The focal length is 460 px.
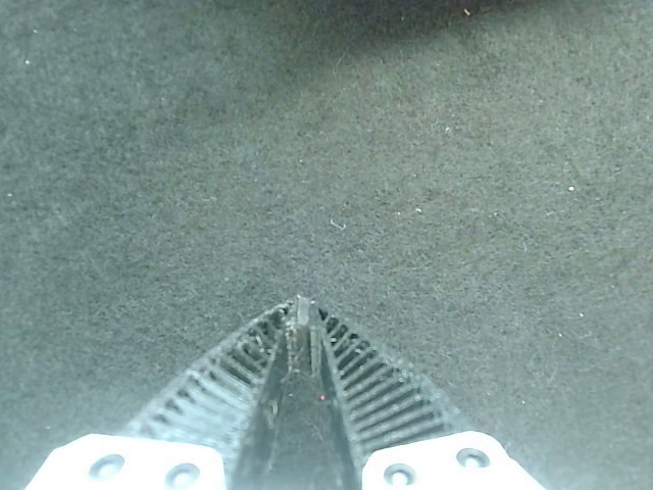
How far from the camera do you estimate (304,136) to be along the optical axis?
6.05 inches

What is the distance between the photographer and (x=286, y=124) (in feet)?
0.506

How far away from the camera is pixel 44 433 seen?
0.497 feet

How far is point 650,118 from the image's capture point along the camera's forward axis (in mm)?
147

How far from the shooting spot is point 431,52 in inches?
6.04

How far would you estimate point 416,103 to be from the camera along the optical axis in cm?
15.2

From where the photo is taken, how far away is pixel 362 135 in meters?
0.152
